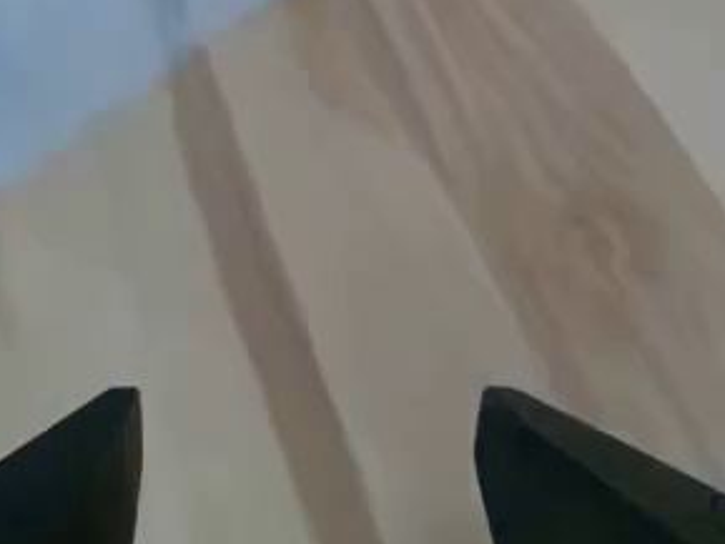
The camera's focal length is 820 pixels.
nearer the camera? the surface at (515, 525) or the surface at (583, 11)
the surface at (515, 525)
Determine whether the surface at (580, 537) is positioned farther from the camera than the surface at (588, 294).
no
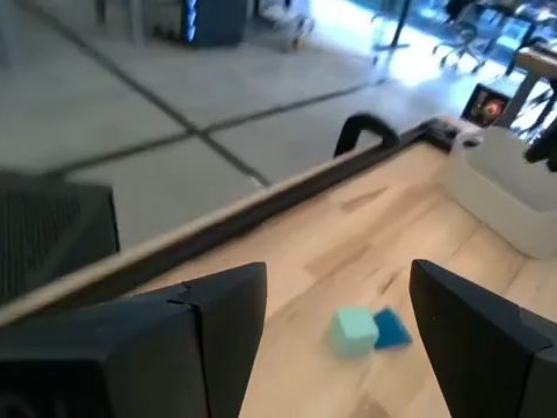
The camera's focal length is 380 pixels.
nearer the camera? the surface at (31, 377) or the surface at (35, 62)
the surface at (31, 377)
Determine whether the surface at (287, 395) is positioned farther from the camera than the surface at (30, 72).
no
